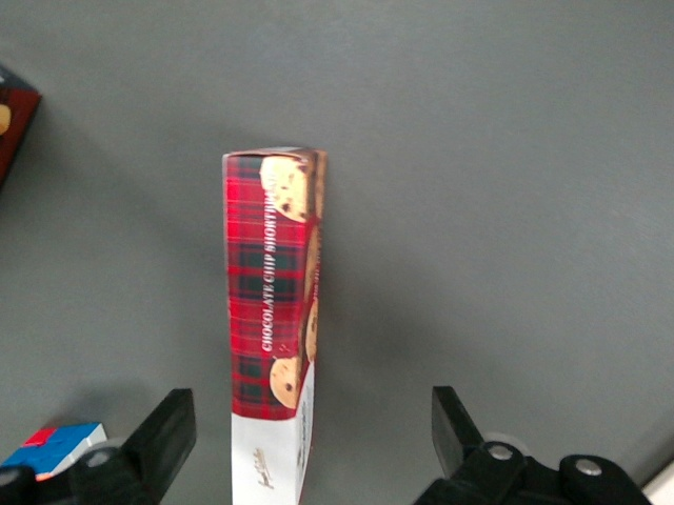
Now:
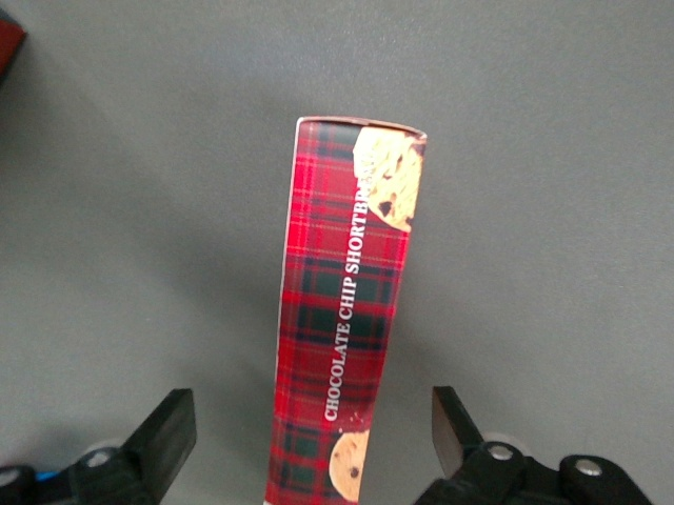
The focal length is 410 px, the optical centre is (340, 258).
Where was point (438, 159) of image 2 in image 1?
[350, 159]
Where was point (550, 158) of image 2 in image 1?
[435, 157]
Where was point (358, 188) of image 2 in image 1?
[266, 196]
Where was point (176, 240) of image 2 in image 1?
[163, 239]
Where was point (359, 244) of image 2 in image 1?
[272, 232]
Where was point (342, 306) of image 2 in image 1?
[266, 274]
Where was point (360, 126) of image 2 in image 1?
[263, 156]
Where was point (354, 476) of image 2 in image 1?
[288, 389]
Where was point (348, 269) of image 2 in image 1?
[266, 249]
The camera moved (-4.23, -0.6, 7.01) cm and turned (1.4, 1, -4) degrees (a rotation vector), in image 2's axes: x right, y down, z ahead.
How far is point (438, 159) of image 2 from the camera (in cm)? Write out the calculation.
In image 1: (350, 159)
Lens distortion: small
With the camera's turn undone = (350, 159) rotated by (-1.4, -1, 4) degrees = (349, 170)
Disparity in x = 349 - 438 = -89 px
Pixels from centre = 349 - 340 = 9 px
Depth = (focal length * move right - pixels from centre * move ahead) / disparity = (410 * (-4.23) - 9 * 7.01) / (-89) = (-1734.3 - 63.09) / (-89) = -1797.39 / (-89) = 20.2 cm
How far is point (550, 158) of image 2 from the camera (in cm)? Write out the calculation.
In image 1: (435, 157)
Lens distortion: small
With the camera's turn undone = (435, 157) rotated by (-1.4, -1, 4) degrees = (433, 174)
Disparity in x = 433 - 550 = -117 px
Pixels from centre = 433 - 340 = 93 px
Depth = (focal length * move right - pixels from centre * move ahead) / disparity = (410 * (-4.23) - 93 * 7.01) / (-117) = (-1734.3 - 651.93) / (-117) = -2386.23 / (-117) = 20.4 cm
